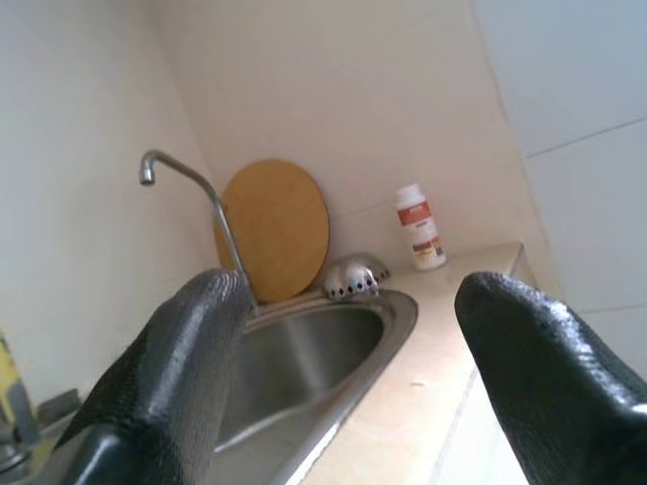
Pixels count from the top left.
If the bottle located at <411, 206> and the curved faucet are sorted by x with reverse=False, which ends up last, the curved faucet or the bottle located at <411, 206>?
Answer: The bottle.
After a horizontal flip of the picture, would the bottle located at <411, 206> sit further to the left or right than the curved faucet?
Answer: Left.
